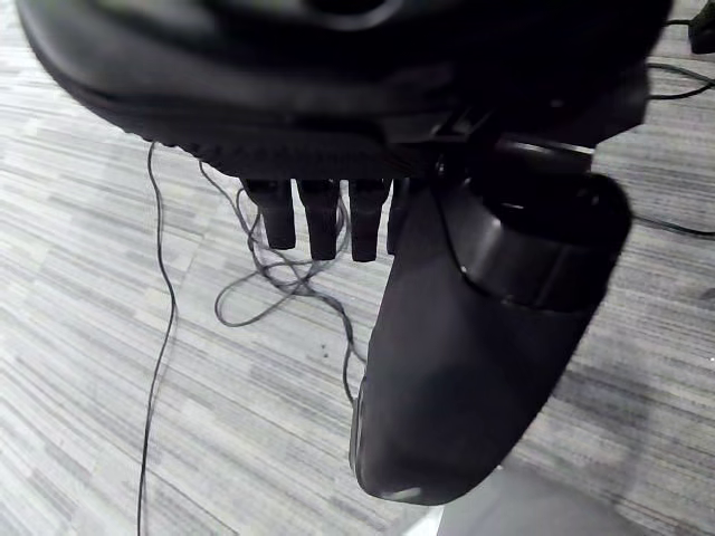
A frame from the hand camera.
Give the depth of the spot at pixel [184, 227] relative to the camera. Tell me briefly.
The spot at pixel [184, 227] appears at a camera distance of 84.2cm.
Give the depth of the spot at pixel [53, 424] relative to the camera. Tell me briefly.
The spot at pixel [53, 424] appears at a camera distance of 81.2cm.
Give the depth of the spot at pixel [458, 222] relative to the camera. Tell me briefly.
The spot at pixel [458, 222] appears at a camera distance of 5.7cm.
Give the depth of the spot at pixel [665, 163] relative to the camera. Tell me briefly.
The spot at pixel [665, 163] appears at a camera distance of 61.1cm.
